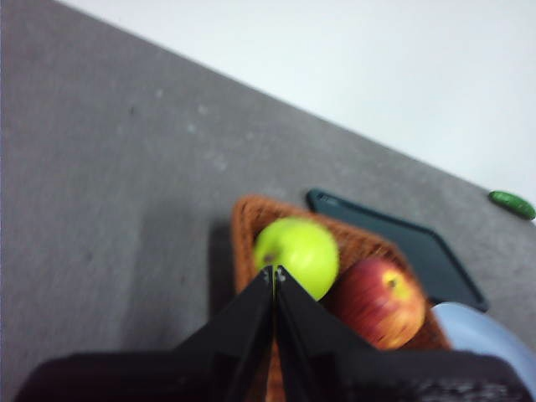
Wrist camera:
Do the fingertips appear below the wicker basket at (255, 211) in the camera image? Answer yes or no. Yes.
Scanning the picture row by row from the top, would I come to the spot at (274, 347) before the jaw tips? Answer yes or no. No.
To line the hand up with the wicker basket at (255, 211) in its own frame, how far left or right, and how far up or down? Left 0.7 inches and down 2.2 inches.
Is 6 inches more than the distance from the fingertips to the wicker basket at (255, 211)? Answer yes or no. No.
